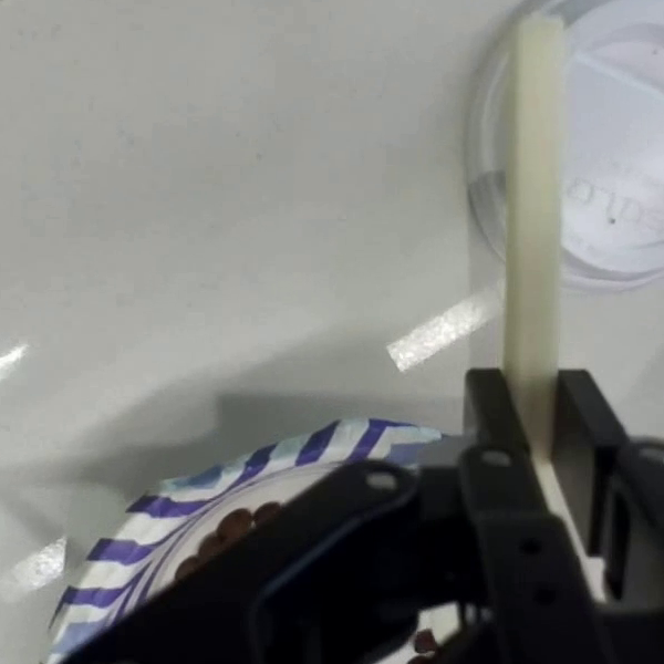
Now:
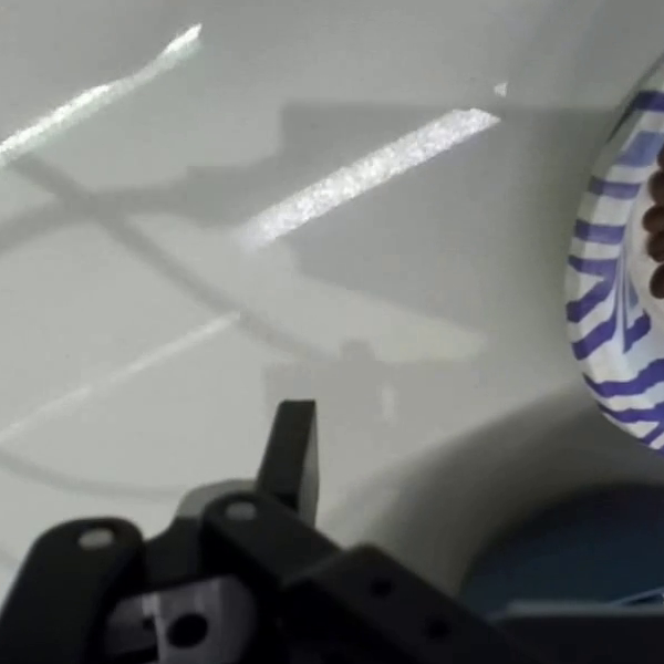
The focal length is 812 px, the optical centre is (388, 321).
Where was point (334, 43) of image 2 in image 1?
out of view
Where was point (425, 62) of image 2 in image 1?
out of view
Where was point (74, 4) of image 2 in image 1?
out of view
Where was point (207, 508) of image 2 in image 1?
on the gripper
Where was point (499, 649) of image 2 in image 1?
on the gripper
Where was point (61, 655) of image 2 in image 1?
on the gripper
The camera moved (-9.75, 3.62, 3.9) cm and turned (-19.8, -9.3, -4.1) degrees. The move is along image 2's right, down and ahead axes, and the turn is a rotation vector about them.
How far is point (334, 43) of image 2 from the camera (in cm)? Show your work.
Same point in image 1: out of view, so can't triangulate
Depth ≈ 19.0 cm
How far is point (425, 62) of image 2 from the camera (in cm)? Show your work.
Same point in image 1: out of view, so can't triangulate
Depth ≈ 19.4 cm
